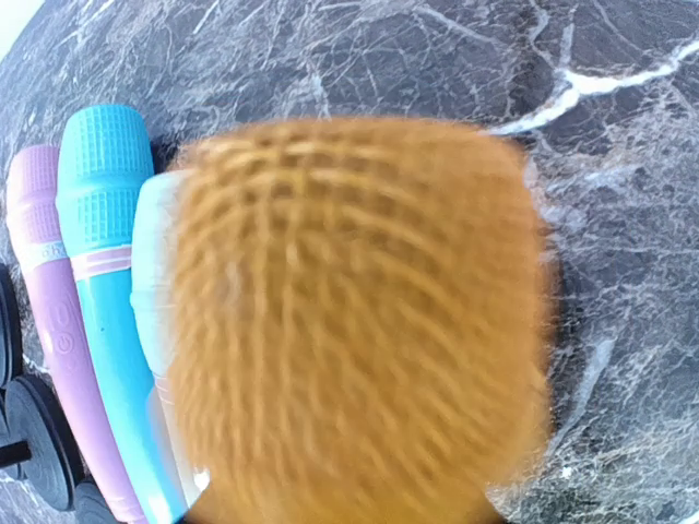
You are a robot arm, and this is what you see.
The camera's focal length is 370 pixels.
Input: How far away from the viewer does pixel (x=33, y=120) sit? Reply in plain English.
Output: Pixel (x=33, y=120) is at a depth of 8.5 inches.
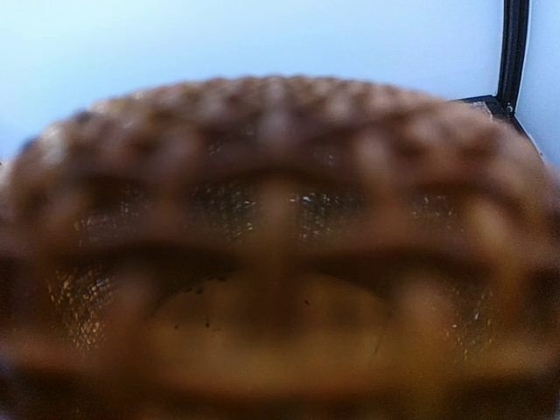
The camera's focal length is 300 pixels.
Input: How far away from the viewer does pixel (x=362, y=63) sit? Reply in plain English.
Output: Pixel (x=362, y=63) is at a depth of 15.7 inches.
